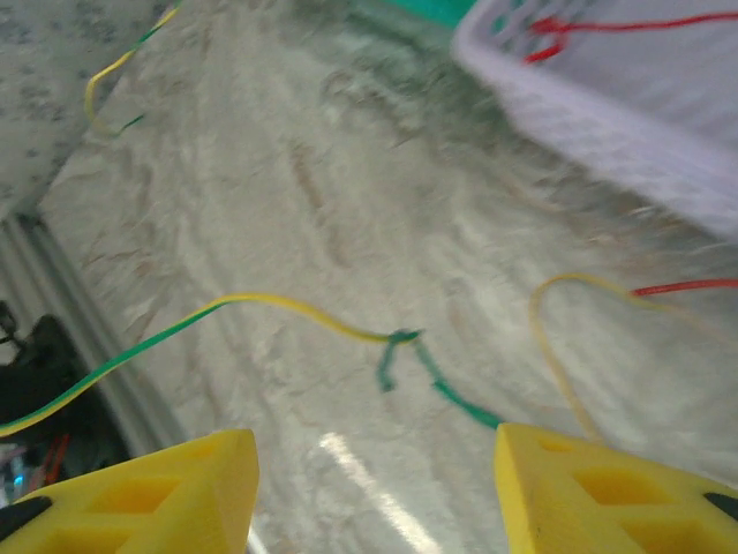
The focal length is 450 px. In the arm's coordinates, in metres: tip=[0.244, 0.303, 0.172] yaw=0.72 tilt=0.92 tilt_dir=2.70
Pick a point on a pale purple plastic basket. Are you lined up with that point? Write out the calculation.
Pale purple plastic basket: at (660, 75)
Going straight down, the gripper lands at: (518, 449)
Offset right in the image ≈ 0.099 m
Offset up in the image ≈ 0.179 m
Image right, in the arm's axes = (cos(yaw), sin(yaw)) = (cos(0.72), sin(0.72)) = (0.752, 0.659)
Image up, in the arm's axes = (-sin(yaw), cos(yaw)) = (-0.659, 0.752)
Move = offset right × image right + offset up × image up = 0.099 × (0.752, 0.659) + 0.179 × (-0.659, 0.752) = (-0.044, 0.200) m
Goal = tip + move = (0.244, 0.303) + (-0.044, 0.200) = (0.200, 0.503) m
Length of the move = √((-0.044)² + 0.200²) = 0.205 m
Lined up (within 0.02 m)? 0.205 ≥ 0.02, so no
